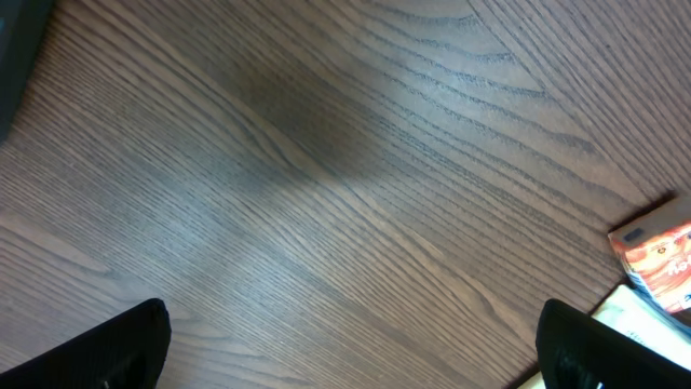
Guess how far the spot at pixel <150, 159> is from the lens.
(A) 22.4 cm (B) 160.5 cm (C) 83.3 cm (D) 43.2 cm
A
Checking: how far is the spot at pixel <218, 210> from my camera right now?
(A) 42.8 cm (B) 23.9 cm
B
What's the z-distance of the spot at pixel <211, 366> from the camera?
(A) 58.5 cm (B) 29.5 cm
B
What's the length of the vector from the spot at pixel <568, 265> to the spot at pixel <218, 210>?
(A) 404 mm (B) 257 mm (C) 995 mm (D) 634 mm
B
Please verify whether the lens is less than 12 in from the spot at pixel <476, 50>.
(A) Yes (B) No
A
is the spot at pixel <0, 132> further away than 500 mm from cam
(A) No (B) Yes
A
